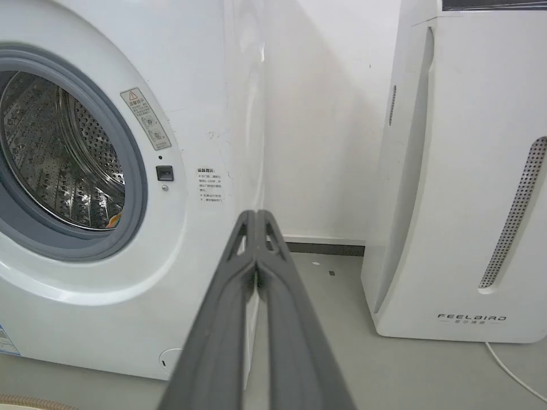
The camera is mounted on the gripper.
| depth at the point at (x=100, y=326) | 50.3 centimeters. |
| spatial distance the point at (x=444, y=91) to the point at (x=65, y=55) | 53.4 centimeters. |
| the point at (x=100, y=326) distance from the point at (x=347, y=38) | 86.7 centimeters. |
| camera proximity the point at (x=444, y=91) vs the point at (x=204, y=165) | The point at (x=204, y=165). |
